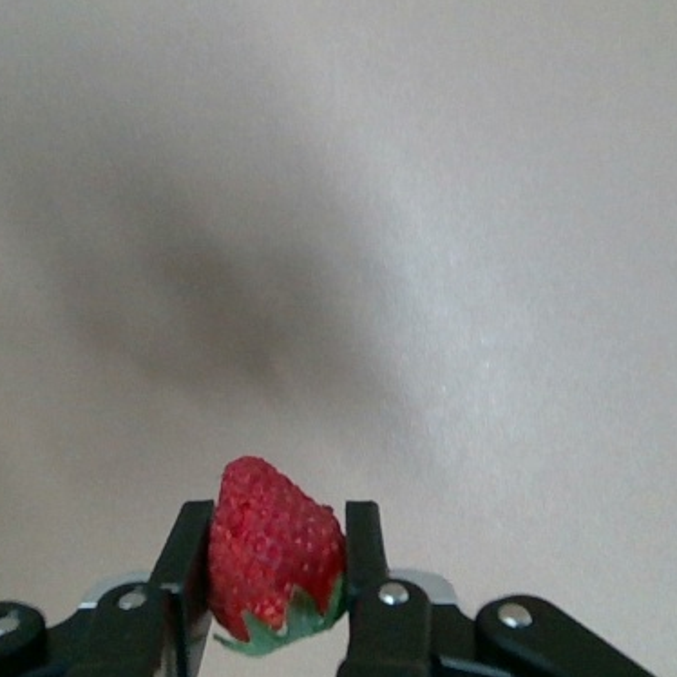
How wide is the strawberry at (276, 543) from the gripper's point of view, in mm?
27 mm

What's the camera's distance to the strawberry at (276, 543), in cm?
13.4 cm

